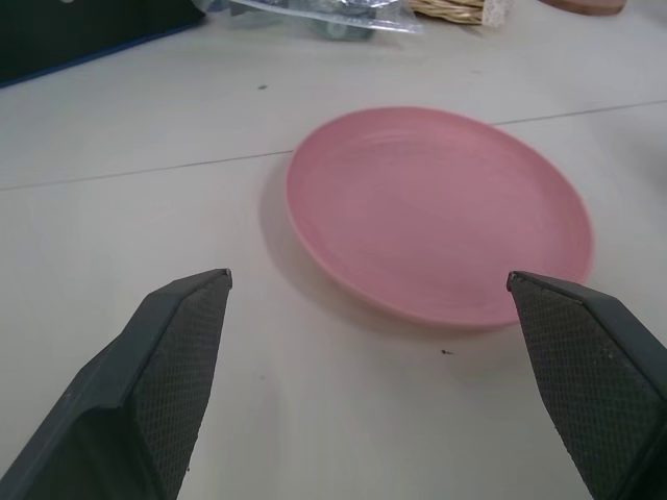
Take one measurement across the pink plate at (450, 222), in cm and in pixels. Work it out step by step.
Physical span ≈ 19.9 cm
Endpoints: (286, 173), (590, 264)
Span in the image = √((590 - 286)² + (264 - 173)²) = 317 px
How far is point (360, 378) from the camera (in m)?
0.21
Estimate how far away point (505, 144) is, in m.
0.32
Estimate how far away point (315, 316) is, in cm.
23.0
